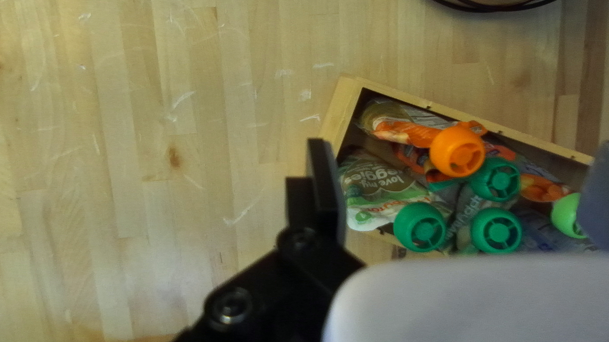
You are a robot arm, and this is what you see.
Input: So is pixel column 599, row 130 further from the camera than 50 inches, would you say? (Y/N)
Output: N
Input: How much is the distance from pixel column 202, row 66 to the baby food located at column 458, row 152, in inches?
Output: Just about 9.4 inches.
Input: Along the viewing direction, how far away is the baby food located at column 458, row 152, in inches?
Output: The depth is 11.6 inches.
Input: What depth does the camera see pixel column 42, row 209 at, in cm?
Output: 41.7 centimeters from the camera.
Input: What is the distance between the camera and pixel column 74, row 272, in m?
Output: About 0.439 meters from the camera.
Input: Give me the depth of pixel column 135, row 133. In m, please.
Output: The camera is 0.416 meters from pixel column 135, row 133.
